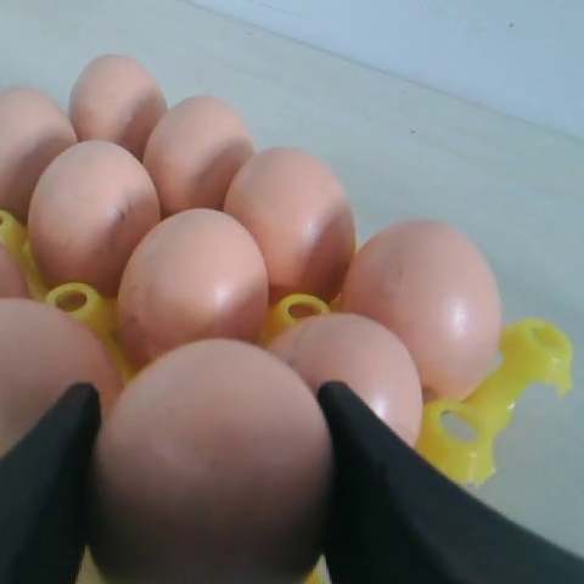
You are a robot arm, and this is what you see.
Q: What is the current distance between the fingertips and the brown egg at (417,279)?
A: roughly 69 mm
